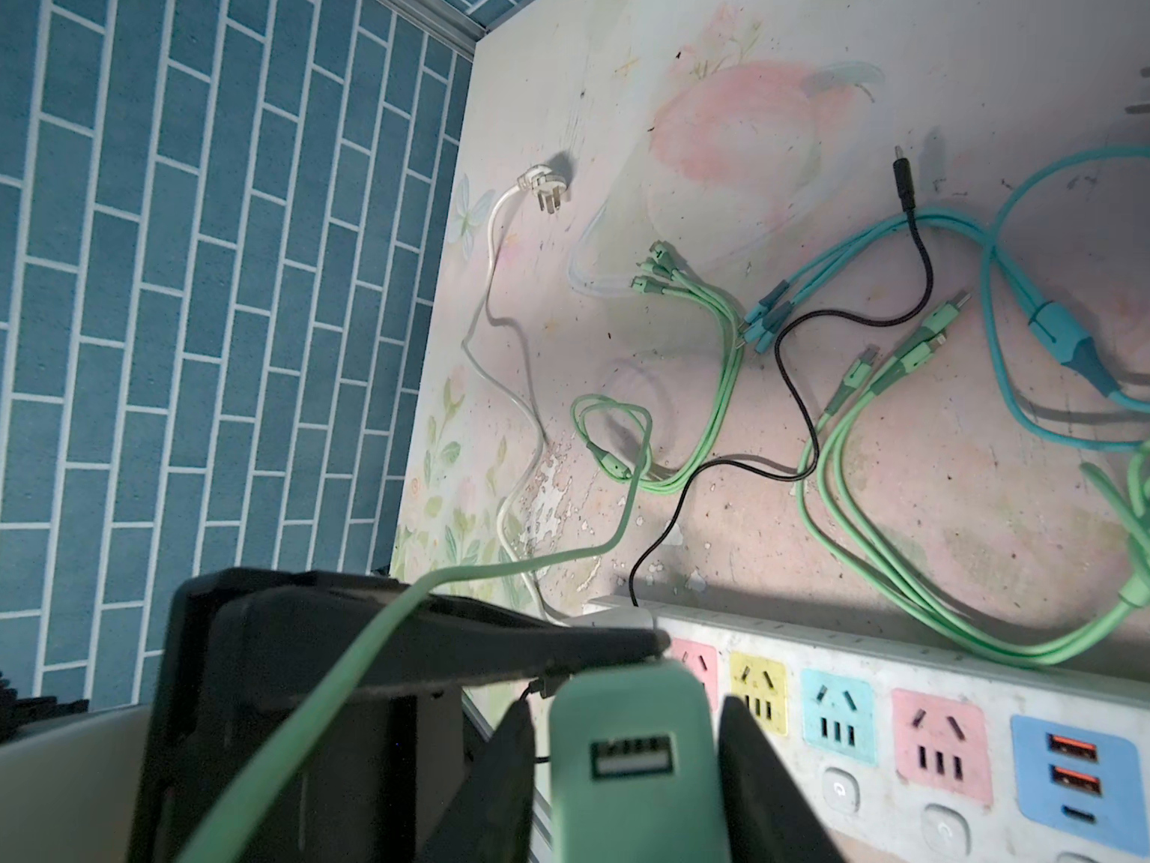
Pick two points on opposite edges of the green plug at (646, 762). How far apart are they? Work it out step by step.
Real size ≈ 2.4 cm
Opposite edges: (551, 765), (716, 760)
Size in the image = √((716 - 551)² + (765 - 760)²) = 165 px
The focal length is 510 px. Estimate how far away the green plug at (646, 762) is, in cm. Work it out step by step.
Depth = focal length × real size / size in the image = 510 × 2.4 / 165 = 7.4 cm
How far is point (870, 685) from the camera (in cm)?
22.9
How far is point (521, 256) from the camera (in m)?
0.535
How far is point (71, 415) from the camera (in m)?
0.523
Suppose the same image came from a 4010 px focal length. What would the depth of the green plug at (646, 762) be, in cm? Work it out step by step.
Depth = focal length × real size / size in the image = 4010 × 2.4 / 165 = 58.3 cm
